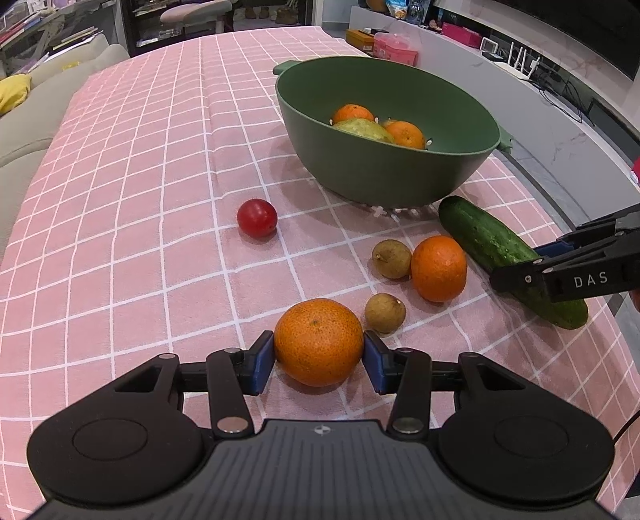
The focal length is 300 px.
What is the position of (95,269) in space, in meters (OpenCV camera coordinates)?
(-0.184, 0.002, 0.190)

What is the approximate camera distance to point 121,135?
299mm

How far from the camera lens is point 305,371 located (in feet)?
0.422

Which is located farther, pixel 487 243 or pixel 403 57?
pixel 403 57

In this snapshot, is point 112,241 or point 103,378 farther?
point 112,241

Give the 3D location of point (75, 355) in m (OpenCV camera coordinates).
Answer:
(-0.175, 0.063, 0.151)

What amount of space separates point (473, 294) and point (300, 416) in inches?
5.95

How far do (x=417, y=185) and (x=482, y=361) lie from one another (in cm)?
14.2

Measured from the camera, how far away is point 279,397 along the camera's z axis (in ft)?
0.513

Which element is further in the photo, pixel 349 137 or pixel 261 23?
pixel 261 23

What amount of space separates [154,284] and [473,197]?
0.972ft

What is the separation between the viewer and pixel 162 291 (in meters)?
0.187

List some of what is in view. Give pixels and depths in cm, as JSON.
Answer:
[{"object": "pink checked tablecloth", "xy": [120, 200], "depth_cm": 23.3}, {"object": "green bowl", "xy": [384, 168], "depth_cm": 18.3}, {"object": "red tomato", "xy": [257, 218], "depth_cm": 20.4}]

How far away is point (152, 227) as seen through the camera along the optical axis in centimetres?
21.7

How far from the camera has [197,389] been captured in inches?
3.72

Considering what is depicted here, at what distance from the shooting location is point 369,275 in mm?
207

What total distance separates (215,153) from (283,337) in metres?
0.222

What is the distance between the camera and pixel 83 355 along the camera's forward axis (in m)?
0.152
